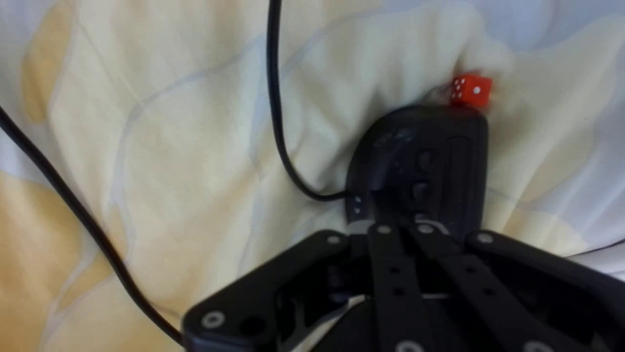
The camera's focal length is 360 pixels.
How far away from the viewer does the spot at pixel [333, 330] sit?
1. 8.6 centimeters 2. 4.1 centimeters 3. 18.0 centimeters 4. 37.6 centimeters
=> 1.
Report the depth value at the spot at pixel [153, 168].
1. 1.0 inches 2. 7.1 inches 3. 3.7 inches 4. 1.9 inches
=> 2.
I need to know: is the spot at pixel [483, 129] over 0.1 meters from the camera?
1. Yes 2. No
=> 1.
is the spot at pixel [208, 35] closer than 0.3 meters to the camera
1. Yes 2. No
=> 1.
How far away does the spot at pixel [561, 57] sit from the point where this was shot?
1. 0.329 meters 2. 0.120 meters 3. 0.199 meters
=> 3.
